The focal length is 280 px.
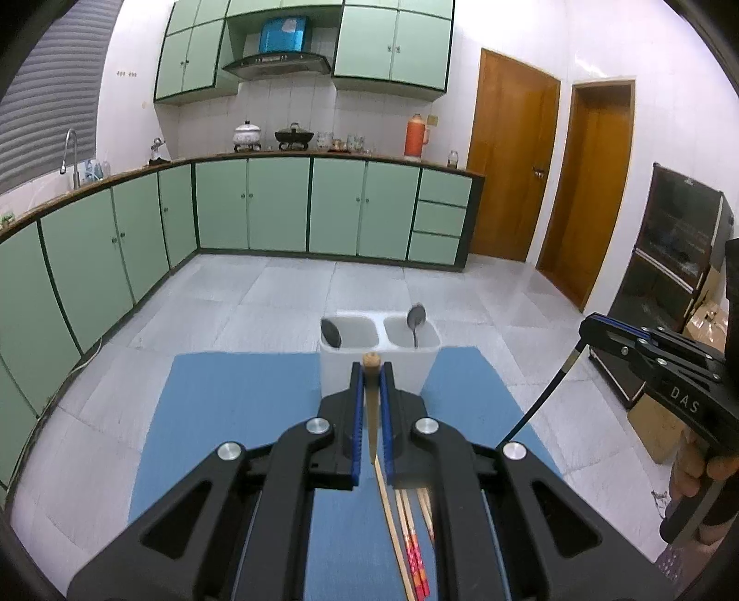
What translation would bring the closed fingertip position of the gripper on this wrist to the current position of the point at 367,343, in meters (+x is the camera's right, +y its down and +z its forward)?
(-0.005, 0.017, 0.236)

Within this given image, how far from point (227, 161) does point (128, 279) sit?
3.495ft

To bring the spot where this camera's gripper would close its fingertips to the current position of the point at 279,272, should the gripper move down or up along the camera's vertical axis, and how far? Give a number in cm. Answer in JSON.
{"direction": "up", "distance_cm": 23.8}

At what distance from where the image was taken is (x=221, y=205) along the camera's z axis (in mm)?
1815

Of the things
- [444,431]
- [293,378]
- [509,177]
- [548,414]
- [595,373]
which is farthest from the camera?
[509,177]

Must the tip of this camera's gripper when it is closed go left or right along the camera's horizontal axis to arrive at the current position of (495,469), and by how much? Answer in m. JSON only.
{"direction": "right", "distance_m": 0.034}

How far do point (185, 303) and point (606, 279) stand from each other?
2862 millimetres

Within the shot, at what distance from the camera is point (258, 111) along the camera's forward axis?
1.89 meters

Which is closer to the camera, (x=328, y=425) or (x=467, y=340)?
(x=328, y=425)

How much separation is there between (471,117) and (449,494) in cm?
268.2

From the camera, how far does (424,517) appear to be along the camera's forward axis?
0.820 ft

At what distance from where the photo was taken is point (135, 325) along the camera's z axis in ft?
3.76

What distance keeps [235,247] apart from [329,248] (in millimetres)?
751

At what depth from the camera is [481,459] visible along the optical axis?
2.65 inches

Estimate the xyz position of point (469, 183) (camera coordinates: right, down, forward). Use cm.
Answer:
(68.2, -83.9, 178.2)

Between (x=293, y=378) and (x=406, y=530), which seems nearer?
(x=406, y=530)

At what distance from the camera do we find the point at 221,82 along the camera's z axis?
146.3cm

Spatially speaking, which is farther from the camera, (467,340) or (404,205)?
(404,205)

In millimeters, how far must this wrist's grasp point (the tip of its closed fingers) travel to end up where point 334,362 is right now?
197

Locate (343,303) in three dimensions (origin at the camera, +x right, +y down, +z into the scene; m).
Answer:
(-0.156, -0.001, 1.600)

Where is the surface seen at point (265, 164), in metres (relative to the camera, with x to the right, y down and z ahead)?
(-0.730, -0.954, 1.689)

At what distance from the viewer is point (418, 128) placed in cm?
164.6

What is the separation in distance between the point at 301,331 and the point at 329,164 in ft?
3.69

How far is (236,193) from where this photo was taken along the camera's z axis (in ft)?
5.84

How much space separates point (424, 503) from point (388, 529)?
0.05m

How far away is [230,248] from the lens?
2002 mm

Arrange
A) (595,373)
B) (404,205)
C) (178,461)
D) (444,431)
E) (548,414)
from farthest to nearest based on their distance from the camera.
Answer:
(404,205) → (595,373) → (548,414) → (178,461) → (444,431)
